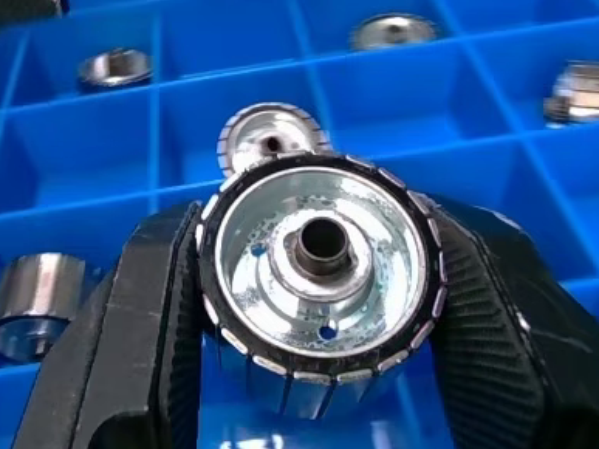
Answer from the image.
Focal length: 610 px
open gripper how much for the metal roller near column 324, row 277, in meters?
The metal roller near column 324, row 277: about 0.032 meters.
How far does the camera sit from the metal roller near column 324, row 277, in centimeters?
I'd estimate 8.1 centimeters.
